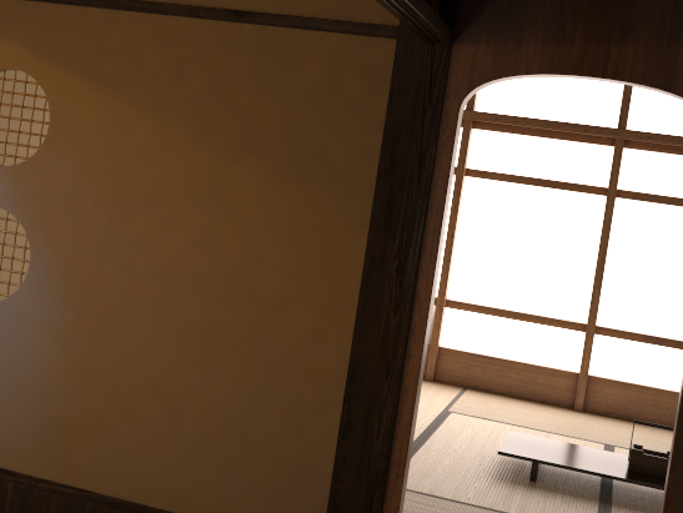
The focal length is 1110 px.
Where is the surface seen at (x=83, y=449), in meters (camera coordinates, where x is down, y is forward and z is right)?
(0.81, 4.62, -1.08)

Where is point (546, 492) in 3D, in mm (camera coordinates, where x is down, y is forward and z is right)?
(1200, 5823, 1038)

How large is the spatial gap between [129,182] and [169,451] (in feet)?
3.64

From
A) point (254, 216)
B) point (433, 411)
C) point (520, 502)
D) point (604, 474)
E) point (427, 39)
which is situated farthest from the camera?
point (433, 411)

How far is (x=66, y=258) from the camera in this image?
461cm

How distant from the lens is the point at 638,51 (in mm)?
4021

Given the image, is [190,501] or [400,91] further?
[190,501]

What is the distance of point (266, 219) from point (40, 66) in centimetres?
120

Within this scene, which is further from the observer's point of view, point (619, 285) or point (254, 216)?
point (619, 285)

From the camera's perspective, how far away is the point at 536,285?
40.5ft

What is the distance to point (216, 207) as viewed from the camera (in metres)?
4.43

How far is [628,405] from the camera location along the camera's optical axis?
26.9ft

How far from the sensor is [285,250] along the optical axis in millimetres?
4369

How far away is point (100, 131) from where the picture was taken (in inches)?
179

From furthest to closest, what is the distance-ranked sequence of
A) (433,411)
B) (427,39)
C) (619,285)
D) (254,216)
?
(619,285), (433,411), (254,216), (427,39)

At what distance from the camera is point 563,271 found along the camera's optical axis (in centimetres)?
1231

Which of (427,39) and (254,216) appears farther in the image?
(254,216)

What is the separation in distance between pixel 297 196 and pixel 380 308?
0.54 metres

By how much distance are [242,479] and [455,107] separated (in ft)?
5.53

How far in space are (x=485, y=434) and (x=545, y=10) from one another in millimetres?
3485

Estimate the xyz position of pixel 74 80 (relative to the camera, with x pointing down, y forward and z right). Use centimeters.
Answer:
(-74, 457, -113)

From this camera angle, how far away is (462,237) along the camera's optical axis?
12496 mm

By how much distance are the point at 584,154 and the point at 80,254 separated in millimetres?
8646
